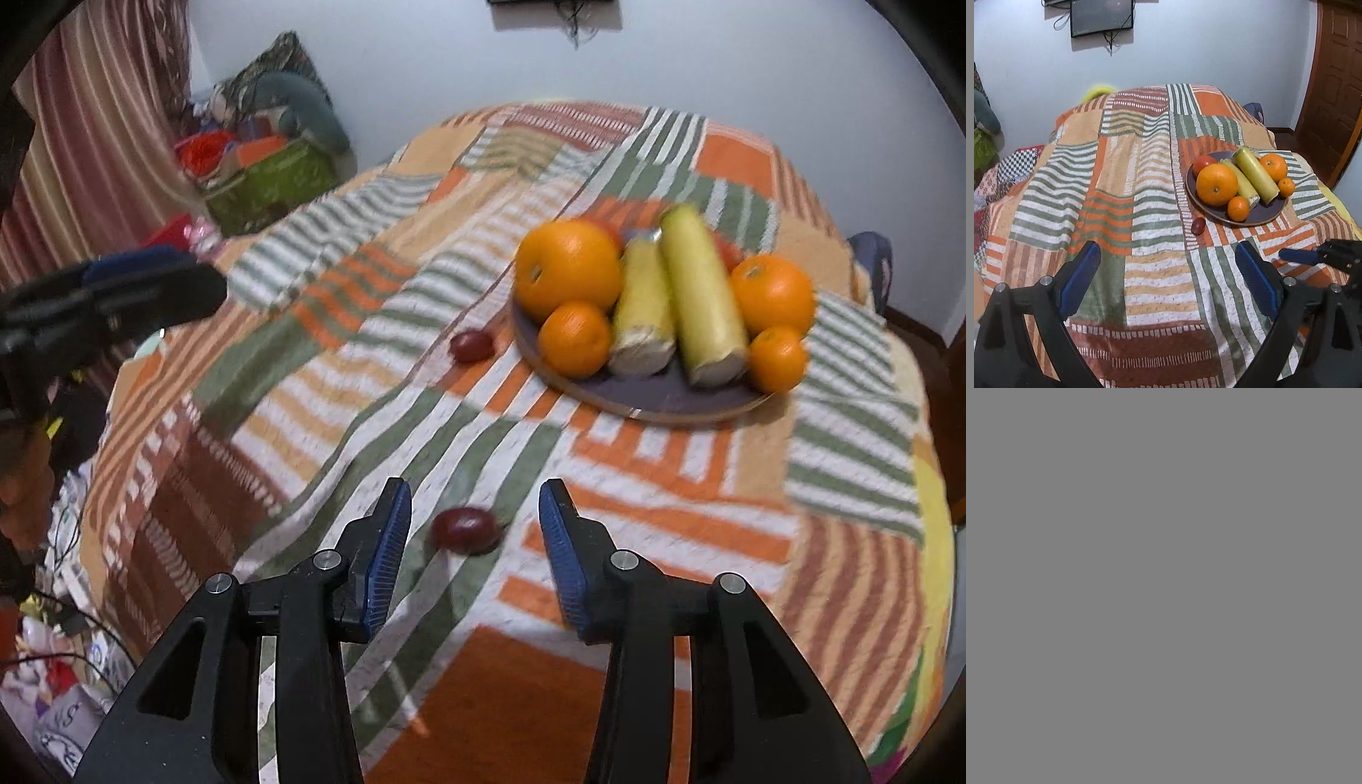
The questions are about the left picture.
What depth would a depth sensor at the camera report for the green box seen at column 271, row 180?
approximately 111.0 centimeters

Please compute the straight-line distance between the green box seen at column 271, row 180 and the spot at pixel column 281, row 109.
approximately 33.1 centimeters

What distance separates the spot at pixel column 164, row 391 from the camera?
approximately 27.9 centimeters

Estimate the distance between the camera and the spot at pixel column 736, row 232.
approximately 28.3 centimeters

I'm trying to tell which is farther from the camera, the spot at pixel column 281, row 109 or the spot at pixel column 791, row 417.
the spot at pixel column 281, row 109

